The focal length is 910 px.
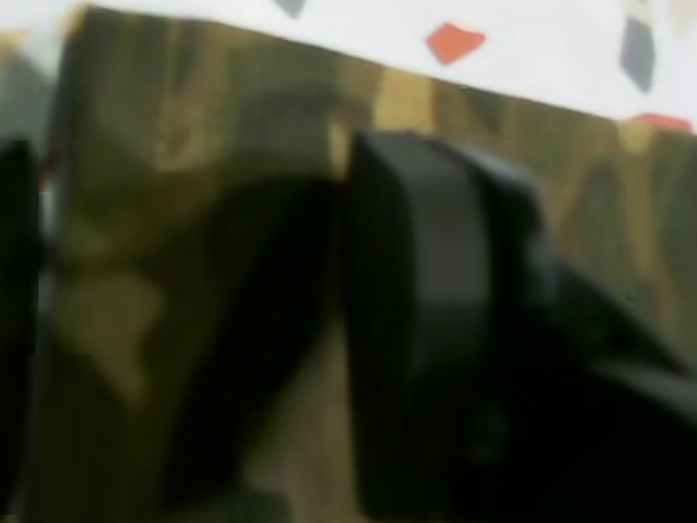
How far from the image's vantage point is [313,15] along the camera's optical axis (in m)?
0.118

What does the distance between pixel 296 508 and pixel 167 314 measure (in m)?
0.029

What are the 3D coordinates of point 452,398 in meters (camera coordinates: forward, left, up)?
(0.083, -0.009, -0.012)

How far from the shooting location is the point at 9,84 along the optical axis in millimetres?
105

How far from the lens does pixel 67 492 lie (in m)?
0.100

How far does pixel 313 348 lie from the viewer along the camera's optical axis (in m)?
0.110

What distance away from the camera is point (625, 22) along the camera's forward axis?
0.439ft

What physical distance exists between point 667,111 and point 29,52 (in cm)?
8.8

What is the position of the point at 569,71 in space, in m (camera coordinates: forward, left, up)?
(0.131, -0.030, 0.026)

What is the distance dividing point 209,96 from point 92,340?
3.1 centimetres

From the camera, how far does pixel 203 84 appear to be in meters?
0.103

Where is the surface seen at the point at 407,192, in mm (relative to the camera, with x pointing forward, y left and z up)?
(87, -5, 6)

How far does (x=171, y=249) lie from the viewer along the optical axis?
0.335 ft

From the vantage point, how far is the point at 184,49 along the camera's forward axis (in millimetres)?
103

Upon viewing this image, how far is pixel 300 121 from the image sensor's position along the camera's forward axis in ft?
0.355
